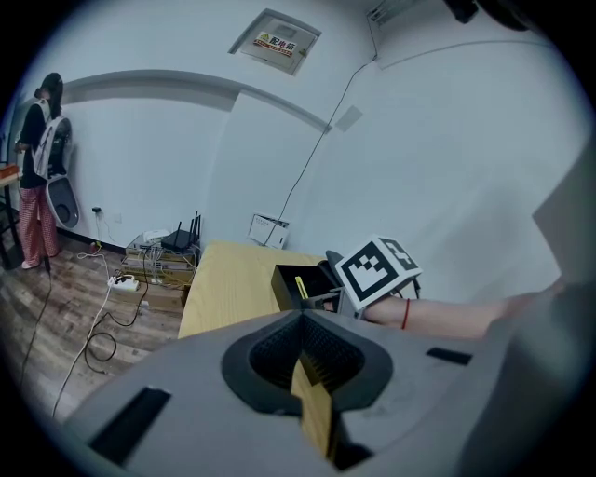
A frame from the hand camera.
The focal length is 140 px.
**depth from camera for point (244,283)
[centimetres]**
31.2 cm.

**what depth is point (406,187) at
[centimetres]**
46.8 cm.

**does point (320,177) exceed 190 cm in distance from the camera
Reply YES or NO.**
NO.

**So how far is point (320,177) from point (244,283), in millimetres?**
926 mm.

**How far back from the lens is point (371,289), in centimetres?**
13.8 cm.

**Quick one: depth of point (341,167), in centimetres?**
81.6 cm.

